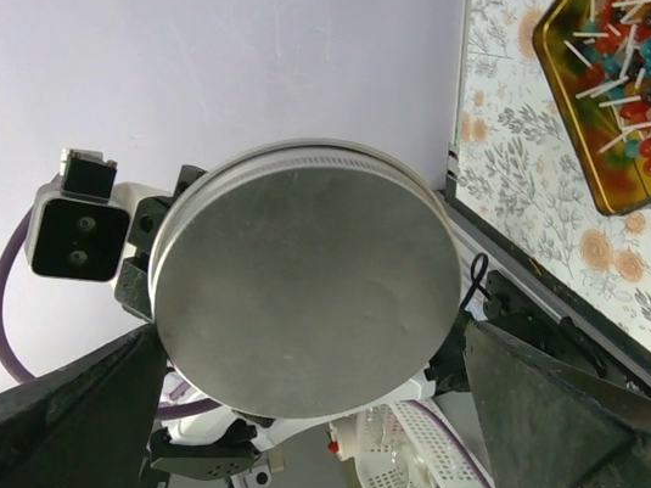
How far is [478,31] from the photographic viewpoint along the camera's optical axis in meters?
0.613

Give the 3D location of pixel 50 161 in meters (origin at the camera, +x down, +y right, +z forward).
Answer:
(-0.103, -0.344, 0.654)

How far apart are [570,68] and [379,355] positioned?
0.390 m

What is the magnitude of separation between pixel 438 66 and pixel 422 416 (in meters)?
0.532

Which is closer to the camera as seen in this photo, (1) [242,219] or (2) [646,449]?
(2) [646,449]

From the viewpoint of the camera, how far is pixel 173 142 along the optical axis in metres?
0.689

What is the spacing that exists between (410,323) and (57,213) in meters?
0.188

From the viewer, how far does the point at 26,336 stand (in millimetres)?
760

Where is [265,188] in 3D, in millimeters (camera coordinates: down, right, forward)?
(-12, -13, 118)

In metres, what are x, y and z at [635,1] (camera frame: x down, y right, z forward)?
(-0.173, 0.221, 0.382)

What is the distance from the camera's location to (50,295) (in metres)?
0.738

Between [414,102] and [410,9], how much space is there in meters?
0.124

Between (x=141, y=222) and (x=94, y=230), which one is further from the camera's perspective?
(x=94, y=230)

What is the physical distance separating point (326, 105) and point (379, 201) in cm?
62.4

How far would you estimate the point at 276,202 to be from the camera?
0.395 feet

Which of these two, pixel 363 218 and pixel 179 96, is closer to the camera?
pixel 363 218

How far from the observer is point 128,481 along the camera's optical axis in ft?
0.376

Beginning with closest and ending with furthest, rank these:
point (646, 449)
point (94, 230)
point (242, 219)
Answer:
point (646, 449), point (242, 219), point (94, 230)

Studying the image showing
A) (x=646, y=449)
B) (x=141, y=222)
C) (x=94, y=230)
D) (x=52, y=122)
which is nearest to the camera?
(x=646, y=449)

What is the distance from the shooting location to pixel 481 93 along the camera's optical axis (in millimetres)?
630

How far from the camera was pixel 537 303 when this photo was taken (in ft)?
1.942

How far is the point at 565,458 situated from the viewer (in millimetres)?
87

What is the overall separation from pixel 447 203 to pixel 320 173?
695mm
